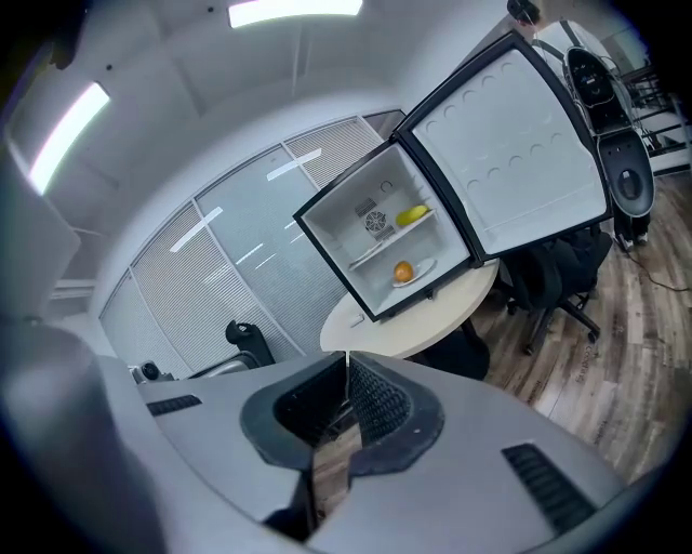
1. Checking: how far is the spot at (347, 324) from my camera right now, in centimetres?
about 74.5 centimetres
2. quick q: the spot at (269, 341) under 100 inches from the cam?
yes
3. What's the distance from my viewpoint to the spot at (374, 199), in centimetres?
about 62.7 centimetres
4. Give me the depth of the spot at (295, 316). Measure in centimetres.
about 140.3 centimetres
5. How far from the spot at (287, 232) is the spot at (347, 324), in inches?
about 42.3 inches
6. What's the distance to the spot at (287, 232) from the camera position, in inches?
about 55.9 inches
